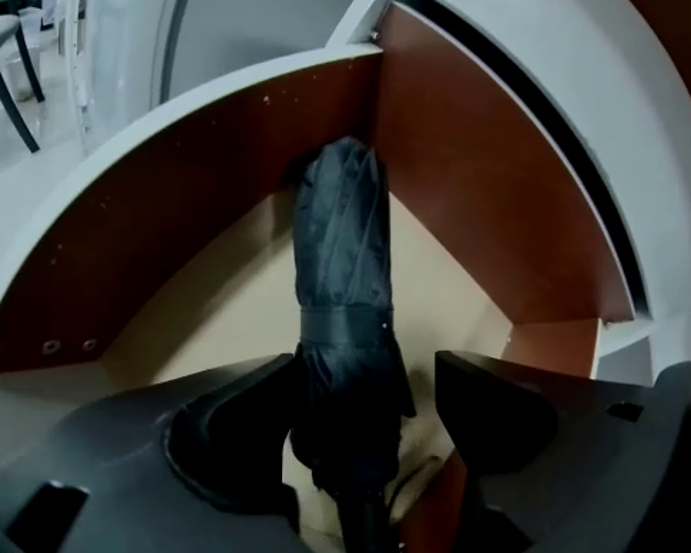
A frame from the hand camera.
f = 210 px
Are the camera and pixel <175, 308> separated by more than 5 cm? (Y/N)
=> Y
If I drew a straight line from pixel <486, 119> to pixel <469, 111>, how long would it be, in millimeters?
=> Estimated: 11 mm.
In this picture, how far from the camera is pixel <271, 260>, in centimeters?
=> Depth: 15.1 cm.
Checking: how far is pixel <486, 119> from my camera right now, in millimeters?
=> I'd say 88 mm.
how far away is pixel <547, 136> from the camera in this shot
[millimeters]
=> Roughly 72 mm.
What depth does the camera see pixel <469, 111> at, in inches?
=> Pixel <469, 111> sits about 3.6 in away.
